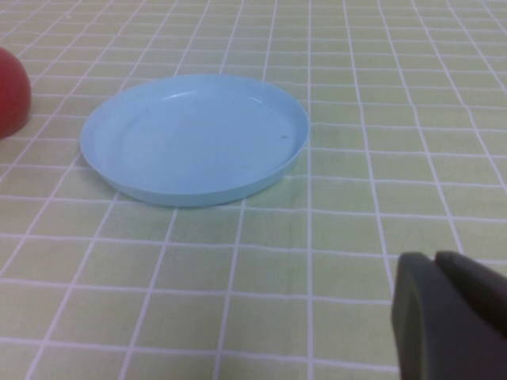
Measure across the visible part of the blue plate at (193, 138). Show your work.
Real size ≈ 18.9 cm
Opposite edges: (80, 141), (306, 141)
Size in pixels = 306 - 80 = 226 px
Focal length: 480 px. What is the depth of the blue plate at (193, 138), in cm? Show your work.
Depth = focal length * real size / size in pixels = 480 * 18.9 / 226 = 40.1 cm
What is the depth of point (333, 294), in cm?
29.7
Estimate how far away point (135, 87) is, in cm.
46.8
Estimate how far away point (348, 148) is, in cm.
42.1
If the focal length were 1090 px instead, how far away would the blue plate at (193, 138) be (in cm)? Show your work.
Depth = focal length * real size / size in pixels = 1090 * 18.9 / 226 = 91.2 cm
